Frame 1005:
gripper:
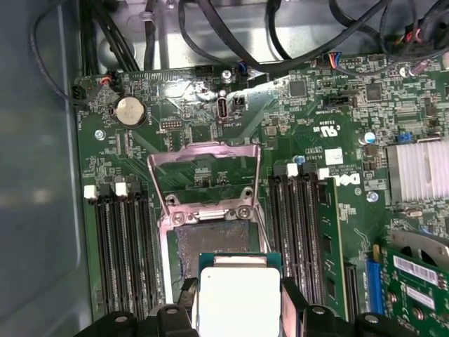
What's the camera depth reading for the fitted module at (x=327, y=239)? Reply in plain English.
Looking through the camera, the fitted module at (x=327, y=239) is about 18.8 cm away.
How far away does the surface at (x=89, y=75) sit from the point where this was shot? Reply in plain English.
The distance between the lens and the surface at (x=89, y=75) is 20.0 cm.
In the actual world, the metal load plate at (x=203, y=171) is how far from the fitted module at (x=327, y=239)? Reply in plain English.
Going straight from the metal load plate at (x=203, y=171) to the fitted module at (x=327, y=239) covers 9.7 cm.
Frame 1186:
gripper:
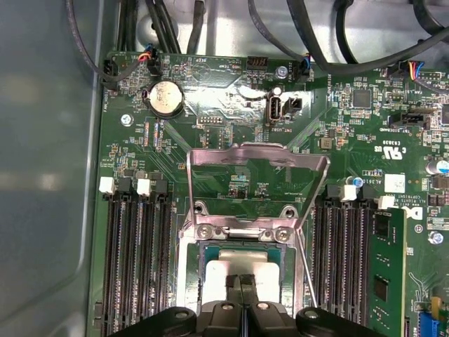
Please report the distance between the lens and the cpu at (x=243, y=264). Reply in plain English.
The cpu at (x=243, y=264) appears at a camera distance of 16.2 cm.
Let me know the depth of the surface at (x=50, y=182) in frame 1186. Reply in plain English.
The range from the camera to the surface at (x=50, y=182) in frame 1186 is 12.9 cm.
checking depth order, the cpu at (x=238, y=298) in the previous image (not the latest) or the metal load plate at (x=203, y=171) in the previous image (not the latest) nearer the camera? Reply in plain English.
Checking the cpu at (x=238, y=298) in the previous image (not the latest) against the metal load plate at (x=203, y=171) in the previous image (not the latest), the one with less depth is the cpu.
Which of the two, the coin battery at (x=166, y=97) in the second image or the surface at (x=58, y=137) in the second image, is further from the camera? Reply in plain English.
Ranking the coin battery at (x=166, y=97) in the second image and the surface at (x=58, y=137) in the second image by depth, the farther comes out as the coin battery at (x=166, y=97) in the second image.
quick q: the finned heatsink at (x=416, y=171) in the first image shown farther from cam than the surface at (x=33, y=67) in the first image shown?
yes
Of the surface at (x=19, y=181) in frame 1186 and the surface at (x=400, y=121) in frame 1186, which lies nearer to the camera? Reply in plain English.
Comparing the surface at (x=19, y=181) in frame 1186 with the surface at (x=400, y=121) in frame 1186, the nearer to the camera is the surface at (x=19, y=181) in frame 1186.
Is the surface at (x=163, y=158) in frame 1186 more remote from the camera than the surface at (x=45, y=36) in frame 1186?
yes
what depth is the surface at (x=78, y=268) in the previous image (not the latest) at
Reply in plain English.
From the lens, the surface at (x=78, y=268) in the previous image (not the latest) is about 18.7 cm away.
